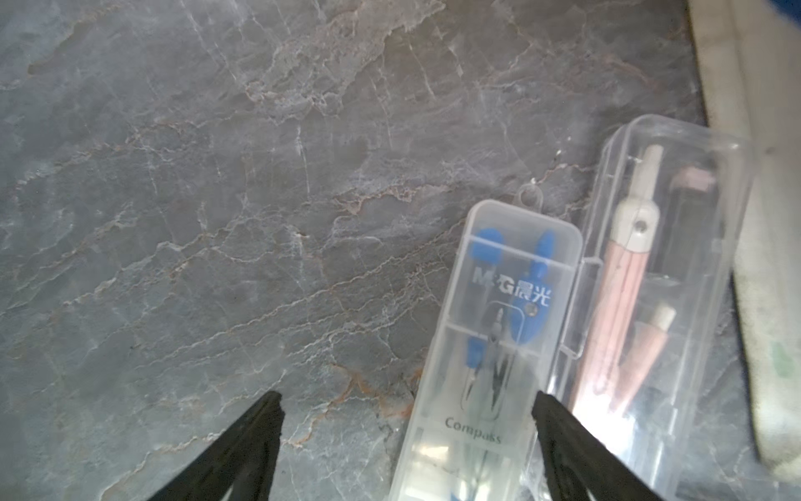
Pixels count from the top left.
The gripper needs to line up with the blue compass; what side-to-side move does that take? -> Right: 0.034 meters.
how far ahead along the gripper direction is the blue compass -> Around 0.023 meters.
My hand camera: how far up or down to the blue compass from my aim? -> Up: 0.002 meters.
